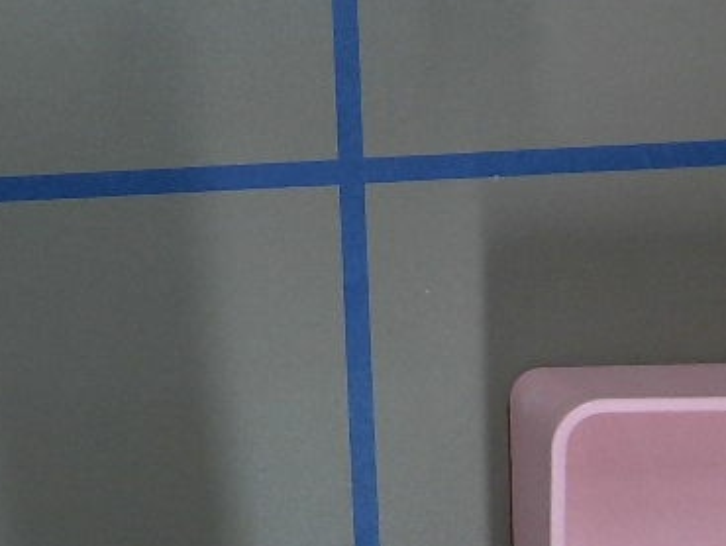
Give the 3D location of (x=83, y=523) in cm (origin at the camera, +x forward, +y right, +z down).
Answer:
(36.4, -11.3, 10.2)

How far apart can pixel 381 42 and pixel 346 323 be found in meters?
0.112

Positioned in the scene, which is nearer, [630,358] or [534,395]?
[534,395]

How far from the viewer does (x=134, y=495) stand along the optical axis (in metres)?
0.365

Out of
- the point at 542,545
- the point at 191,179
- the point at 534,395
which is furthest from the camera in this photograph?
the point at 191,179

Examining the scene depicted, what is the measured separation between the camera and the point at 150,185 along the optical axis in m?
0.355

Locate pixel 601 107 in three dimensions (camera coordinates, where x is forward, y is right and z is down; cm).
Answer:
(36.3, 9.3, -6.5)

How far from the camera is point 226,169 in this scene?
0.357 metres

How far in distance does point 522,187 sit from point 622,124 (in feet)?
0.149

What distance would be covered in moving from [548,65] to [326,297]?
4.95 inches

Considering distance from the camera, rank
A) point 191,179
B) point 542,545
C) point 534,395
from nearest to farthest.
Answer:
point 542,545, point 534,395, point 191,179

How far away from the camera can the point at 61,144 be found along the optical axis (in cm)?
35.2

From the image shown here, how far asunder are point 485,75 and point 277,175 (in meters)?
0.091

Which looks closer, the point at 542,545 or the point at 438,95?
the point at 542,545

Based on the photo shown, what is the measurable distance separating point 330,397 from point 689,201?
0.525ft

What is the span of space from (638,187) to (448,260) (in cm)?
7.9

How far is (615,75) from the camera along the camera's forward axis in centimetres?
36.2

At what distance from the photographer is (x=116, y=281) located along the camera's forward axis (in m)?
0.358

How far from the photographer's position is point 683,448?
14.55 inches

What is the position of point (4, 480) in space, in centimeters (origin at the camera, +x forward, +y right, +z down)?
(36.1, -14.5, 8.4)

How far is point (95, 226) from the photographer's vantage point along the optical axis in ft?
1.166

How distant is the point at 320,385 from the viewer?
1.198ft

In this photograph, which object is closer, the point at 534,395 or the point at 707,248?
the point at 534,395
